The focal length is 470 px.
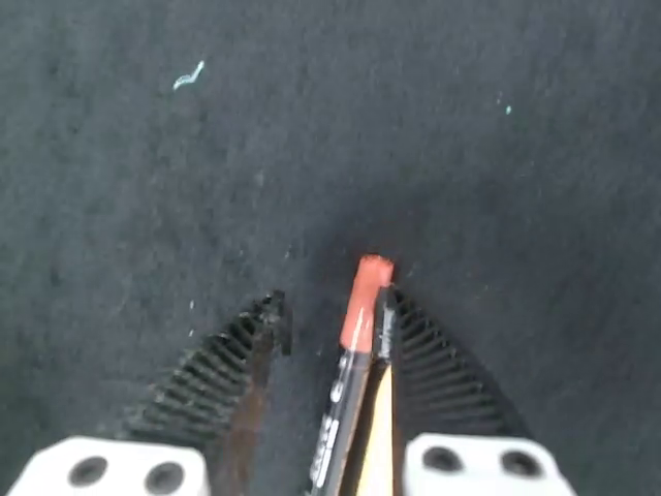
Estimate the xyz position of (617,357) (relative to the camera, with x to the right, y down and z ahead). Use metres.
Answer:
(0.089, 0.035, 0.142)

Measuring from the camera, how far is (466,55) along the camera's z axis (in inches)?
4.54

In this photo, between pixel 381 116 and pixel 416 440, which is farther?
pixel 381 116

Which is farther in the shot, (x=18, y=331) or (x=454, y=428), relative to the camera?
(x=18, y=331)

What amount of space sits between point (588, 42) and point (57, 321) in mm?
162

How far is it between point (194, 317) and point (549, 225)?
0.104 m

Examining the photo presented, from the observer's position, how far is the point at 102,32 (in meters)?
0.114

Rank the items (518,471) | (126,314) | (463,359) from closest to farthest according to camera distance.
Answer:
(518,471), (463,359), (126,314)

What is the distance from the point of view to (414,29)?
4.47 inches

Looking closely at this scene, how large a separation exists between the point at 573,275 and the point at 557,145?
0.038 meters

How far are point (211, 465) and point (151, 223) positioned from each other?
0.072 m

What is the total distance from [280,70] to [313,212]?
0.037 m

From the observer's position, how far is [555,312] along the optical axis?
0.452ft

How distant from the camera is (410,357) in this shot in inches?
4.04

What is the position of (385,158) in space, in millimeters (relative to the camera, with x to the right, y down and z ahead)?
(16, -22, 124)

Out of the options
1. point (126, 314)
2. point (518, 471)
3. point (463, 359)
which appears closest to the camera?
point (518, 471)

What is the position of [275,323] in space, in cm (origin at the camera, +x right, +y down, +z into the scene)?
(-1.2, 2.1, 11.7)

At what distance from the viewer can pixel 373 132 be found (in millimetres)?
121

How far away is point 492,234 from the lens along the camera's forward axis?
13.0 centimetres

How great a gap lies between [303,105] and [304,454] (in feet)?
0.365

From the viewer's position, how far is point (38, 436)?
0.154 meters

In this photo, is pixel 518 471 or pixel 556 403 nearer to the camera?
pixel 518 471

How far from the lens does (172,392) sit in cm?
9.2
